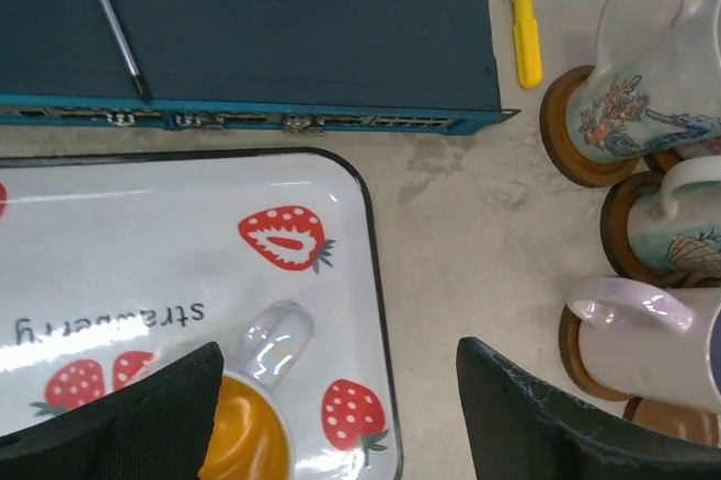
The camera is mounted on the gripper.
To line up sideways with the cream mug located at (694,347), should the gripper move to the left or to the right? right
Relative position in the image: is the coaster located at (594,174) right or left of the white strawberry tray located at (84,262)? right
To head to the white strawberry tray located at (84,262), should the coaster located at (594,174) move down or up in the image? down
Which direction in the image, down or up, should the white strawberry tray located at (84,262) be moved toward the cream mug? down
